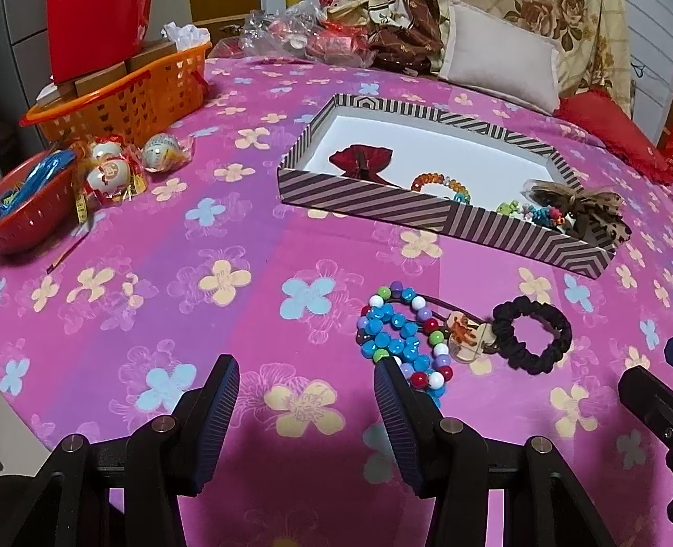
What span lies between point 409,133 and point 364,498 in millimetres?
407

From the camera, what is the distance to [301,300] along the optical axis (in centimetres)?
21.5

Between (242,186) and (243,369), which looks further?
(242,186)

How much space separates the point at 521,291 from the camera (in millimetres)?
231

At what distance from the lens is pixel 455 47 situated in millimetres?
770

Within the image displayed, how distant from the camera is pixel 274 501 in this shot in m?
0.130

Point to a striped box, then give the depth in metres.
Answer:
(361, 204), 0.263 metres

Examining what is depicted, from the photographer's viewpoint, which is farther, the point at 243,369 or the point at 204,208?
the point at 204,208

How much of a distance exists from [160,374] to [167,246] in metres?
0.118

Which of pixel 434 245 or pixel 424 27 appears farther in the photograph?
pixel 424 27

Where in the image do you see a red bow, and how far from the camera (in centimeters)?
[361, 157], 30.4 centimeters

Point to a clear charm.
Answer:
(465,335)

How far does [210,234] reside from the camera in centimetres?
25.5

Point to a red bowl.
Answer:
(23,207)

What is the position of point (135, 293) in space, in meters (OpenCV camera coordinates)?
(-0.153, 0.014, 0.210)

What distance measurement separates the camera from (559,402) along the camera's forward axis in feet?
0.550

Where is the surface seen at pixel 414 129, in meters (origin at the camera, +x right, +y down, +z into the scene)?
(0.111, -0.198, 0.404)

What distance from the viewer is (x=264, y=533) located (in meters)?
0.117

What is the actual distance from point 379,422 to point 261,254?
0.149 m

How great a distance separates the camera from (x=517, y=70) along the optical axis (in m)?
0.719

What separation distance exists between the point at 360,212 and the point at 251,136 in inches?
7.56

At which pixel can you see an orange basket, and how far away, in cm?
(127,99), 30.1 cm

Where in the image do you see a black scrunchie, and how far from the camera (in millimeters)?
(533, 335), 203 millimeters
